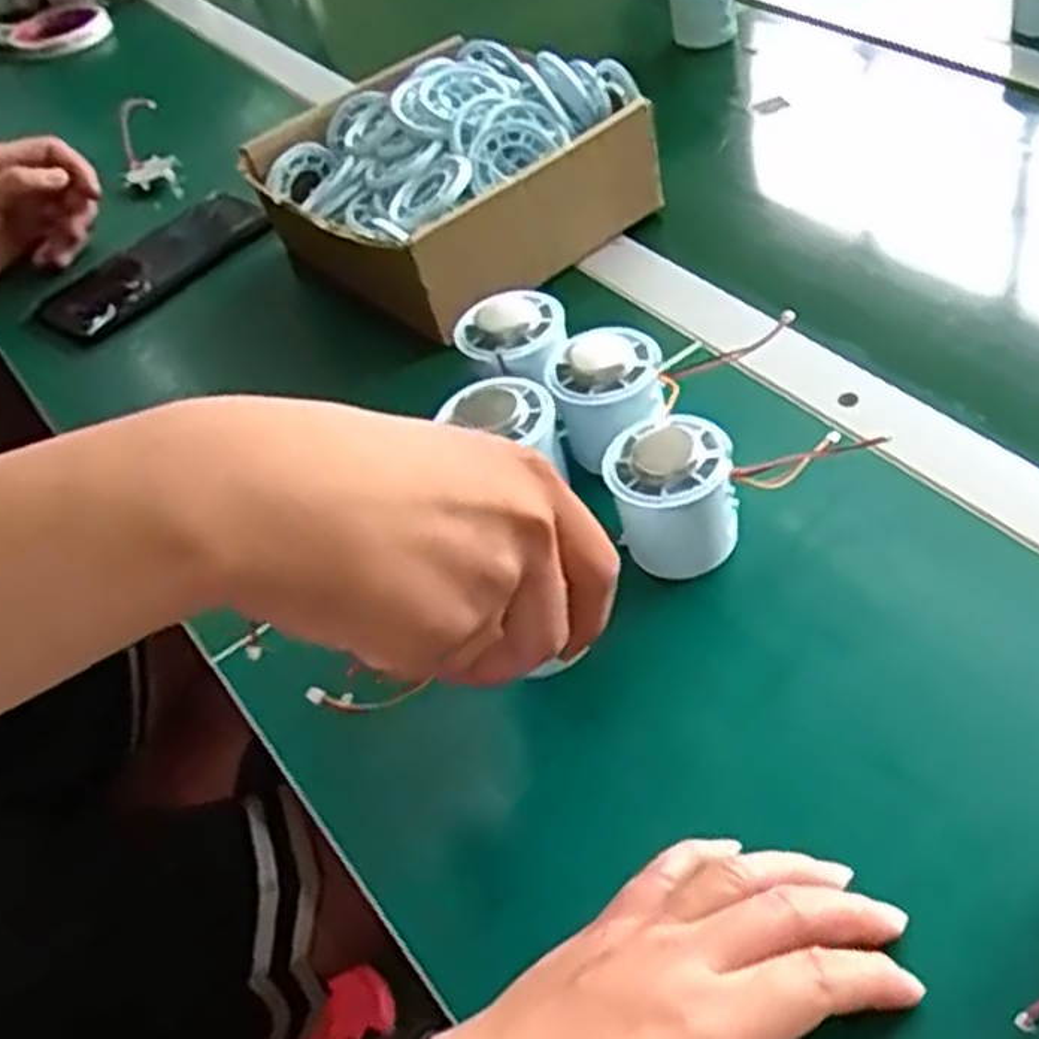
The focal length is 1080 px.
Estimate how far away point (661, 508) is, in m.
0.442
